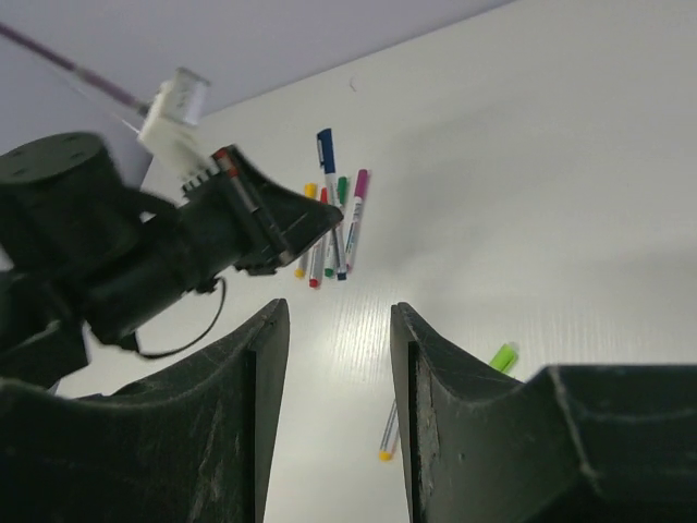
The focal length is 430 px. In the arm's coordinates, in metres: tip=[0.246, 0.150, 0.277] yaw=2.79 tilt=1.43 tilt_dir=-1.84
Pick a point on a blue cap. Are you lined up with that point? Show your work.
Blue cap: pixel (325, 147)
Going straight down, the gripper lands at: (514, 423)
Offset right in the picture: about -0.098 m
Offset up in the picture: about 0.225 m
Picture right, in the arm's axes = (cos(yaw), sin(yaw)) = (cos(2.79), sin(2.79)) = (-0.939, 0.344)
Picture up, in the arm's axes = (-sin(yaw), cos(yaw)) = (-0.344, -0.939)
Move = offset right * picture right + offset up * picture up = -0.098 * (-0.939, 0.344) + 0.225 * (-0.344, -0.939) = (0.015, -0.245) m
New position = tip + move = (0.246, 0.150) + (0.015, -0.245) = (0.261, -0.095) m
Distance to move = sqrt(0.015^2 + (-0.245)^2) = 0.245 m
Lined up (within 0.02 m)? 0.245 >= 0.02, so no
